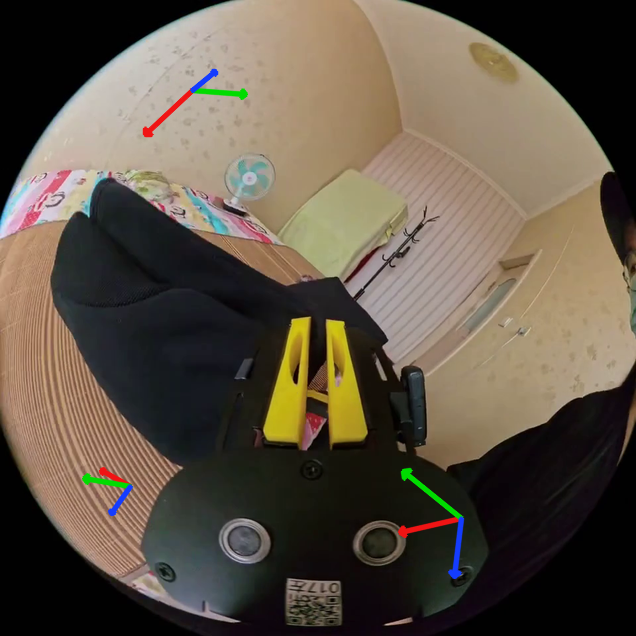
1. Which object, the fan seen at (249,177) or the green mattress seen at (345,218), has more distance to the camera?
the green mattress
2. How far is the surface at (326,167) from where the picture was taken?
~1.64 m
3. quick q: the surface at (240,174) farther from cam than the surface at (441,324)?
no
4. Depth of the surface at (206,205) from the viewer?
~0.90 m
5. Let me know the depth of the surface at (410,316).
~2.24 m
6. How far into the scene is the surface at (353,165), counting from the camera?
~1.82 m
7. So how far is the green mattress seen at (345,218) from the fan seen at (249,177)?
~1.14 m
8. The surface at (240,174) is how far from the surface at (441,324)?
~2.57 m
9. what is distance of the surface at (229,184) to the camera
~1.00 m
